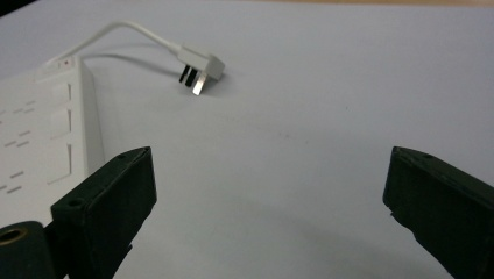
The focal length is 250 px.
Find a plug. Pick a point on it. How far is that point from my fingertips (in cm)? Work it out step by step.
Where the fingertips would meet: at (266, 154), depth ≈ 11.2 cm
Plug: at (203, 63), depth ≈ 21.3 cm
Ahead = object depth - fingertip depth = 21.3 - 11.2 = 10.1 cm
Right of the fingertips ≈ -4.5 cm
Down from the fingertips ≈ -7.1 cm
Straight-line distance = sqrt(ahead^2 + right^2 + down^2) = sqrt(10.1^2 + (-4.5)^2 + (-7.1)^2) = 13.1 cm
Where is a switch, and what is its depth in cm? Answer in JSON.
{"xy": [61, 116], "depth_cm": 19.6}
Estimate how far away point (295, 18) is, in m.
0.311
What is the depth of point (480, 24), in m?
0.246
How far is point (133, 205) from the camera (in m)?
0.078
